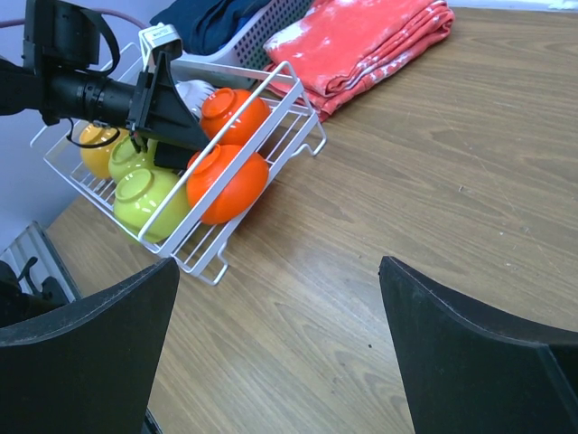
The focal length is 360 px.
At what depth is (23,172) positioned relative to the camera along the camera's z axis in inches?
26.51

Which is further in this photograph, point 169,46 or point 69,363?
point 169,46

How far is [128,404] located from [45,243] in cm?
69.5

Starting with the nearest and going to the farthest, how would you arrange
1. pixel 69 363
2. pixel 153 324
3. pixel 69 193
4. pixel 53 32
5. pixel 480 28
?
1. pixel 69 363
2. pixel 153 324
3. pixel 53 32
4. pixel 480 28
5. pixel 69 193

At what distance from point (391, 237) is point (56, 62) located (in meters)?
0.42

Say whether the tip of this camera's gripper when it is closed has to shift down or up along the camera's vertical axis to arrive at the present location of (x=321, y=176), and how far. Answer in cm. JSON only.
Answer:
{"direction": "up", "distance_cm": 7.6}

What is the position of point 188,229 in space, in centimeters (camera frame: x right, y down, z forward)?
(-10.9, 1.1, 37.5)

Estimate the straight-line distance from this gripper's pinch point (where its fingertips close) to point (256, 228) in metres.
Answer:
0.33

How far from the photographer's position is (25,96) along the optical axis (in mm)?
371

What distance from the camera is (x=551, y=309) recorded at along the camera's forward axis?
0.30 m

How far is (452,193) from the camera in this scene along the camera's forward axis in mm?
387

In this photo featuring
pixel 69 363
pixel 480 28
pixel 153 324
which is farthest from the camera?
pixel 480 28

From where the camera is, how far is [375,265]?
1.249 feet

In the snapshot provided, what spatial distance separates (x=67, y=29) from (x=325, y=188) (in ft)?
1.12

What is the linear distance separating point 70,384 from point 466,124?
18.11 inches

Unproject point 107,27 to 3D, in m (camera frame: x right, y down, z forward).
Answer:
(-0.214, -0.222, 0.408)

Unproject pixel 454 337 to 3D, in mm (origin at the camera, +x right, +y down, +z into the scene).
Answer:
(37, 27, 80)

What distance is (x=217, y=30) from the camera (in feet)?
1.88

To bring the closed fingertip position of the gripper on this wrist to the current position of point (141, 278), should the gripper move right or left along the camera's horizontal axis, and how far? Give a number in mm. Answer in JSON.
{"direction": "left", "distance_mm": 44}

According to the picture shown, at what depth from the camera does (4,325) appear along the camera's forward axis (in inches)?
17.53

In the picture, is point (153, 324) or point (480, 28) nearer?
point (153, 324)

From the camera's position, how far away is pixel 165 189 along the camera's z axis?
1.427 ft

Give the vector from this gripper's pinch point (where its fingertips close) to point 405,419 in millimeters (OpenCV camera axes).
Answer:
(103, 151, 149)

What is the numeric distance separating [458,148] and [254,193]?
244 millimetres

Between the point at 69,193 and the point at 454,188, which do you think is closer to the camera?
the point at 454,188

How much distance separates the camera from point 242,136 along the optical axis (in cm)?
46.4

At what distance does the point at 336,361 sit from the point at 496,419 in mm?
295
